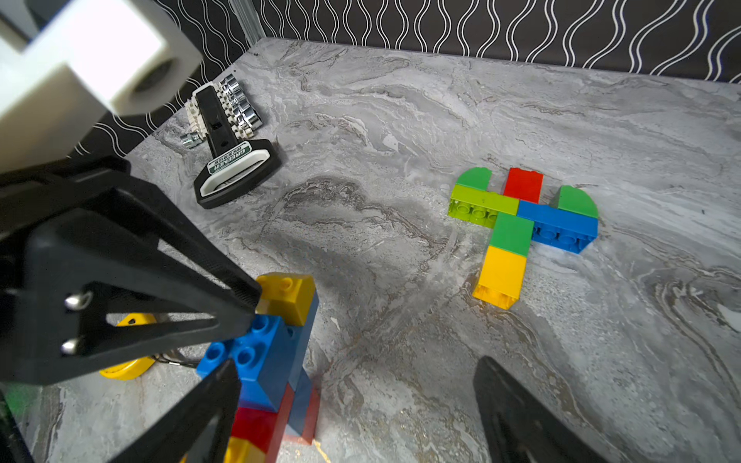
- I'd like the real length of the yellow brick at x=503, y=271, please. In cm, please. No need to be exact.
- around 5 centimeters
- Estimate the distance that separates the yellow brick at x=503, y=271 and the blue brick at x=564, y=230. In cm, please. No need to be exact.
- Close to 8 centimeters.
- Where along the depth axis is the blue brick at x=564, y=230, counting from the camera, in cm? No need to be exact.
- Close to 24 centimeters.
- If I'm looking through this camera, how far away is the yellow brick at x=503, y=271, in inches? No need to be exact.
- 9 inches from the camera.
